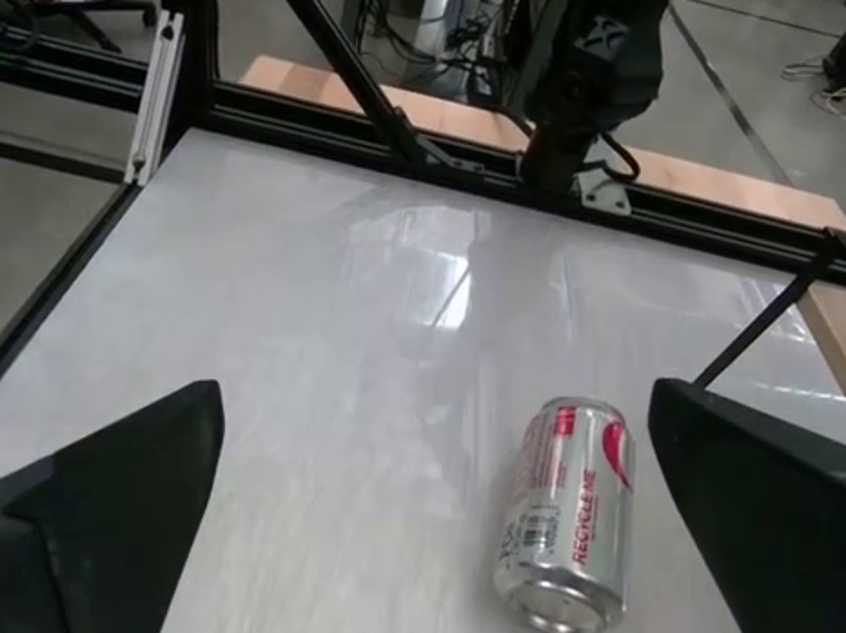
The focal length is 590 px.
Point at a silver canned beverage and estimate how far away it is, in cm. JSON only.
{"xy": [560, 574], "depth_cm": 27.6}
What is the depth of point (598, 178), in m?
0.60
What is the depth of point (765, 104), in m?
3.07
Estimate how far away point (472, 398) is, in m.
0.41
